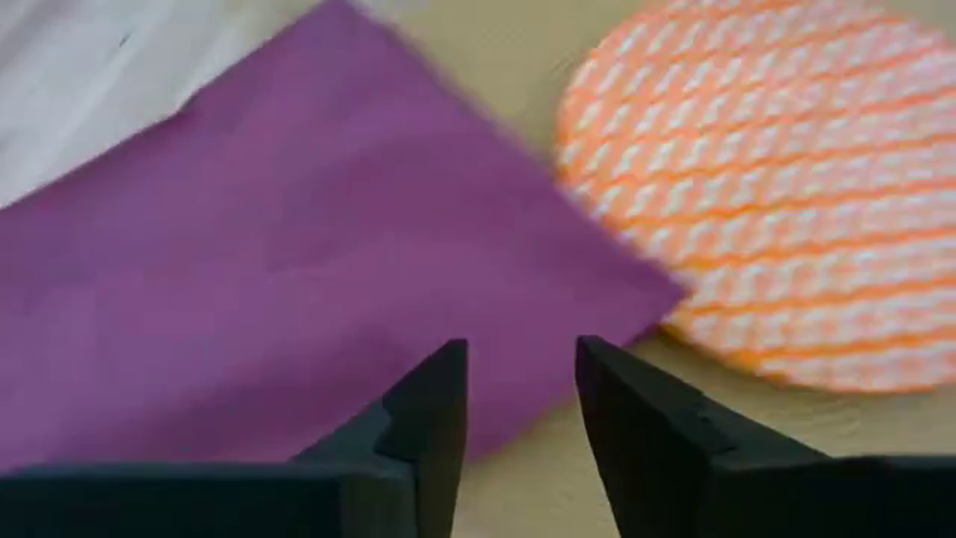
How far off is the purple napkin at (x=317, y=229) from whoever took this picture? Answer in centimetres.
About 22.0 cm.
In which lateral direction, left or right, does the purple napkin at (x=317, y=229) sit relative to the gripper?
Left.
